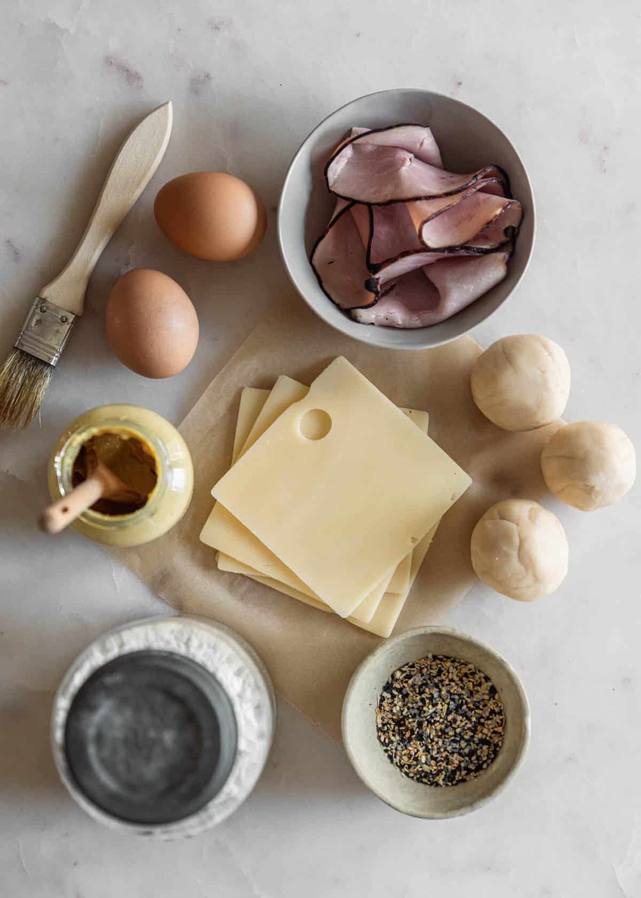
If I'm looking through this camera, how far away is the small ceramic bowl located at (x=457, y=154)? Roughly is fine.
Answer: In camera coordinates, the small ceramic bowl located at (x=457, y=154) has a depth of 22 inches.
If I'm looking through this camera, how far away is the cheese slice with hole located at (x=342, y=488)? Roughly is fine.
Answer: In camera coordinates, the cheese slice with hole located at (x=342, y=488) has a depth of 23 inches.
If I'm looking through this camera, how far away is the spot at (x=142, y=63)? Roughly is fine.
Answer: In camera coordinates, the spot at (x=142, y=63) has a depth of 23 inches.
If I'm looking through this camera, how far away is the spot at (x=449, y=328)? Roughly is fine.
Answer: In camera coordinates, the spot at (x=449, y=328) has a depth of 22 inches.
If I'm looking through this camera, how far away is the glass jar of dijon mustard? Roughly is fine.
Answer: In camera coordinates, the glass jar of dijon mustard has a depth of 22 inches.
If I'm looking through this camera, how far away is the brown parchment paper? Roughly is fine.
Answer: In camera coordinates, the brown parchment paper has a depth of 23 inches.
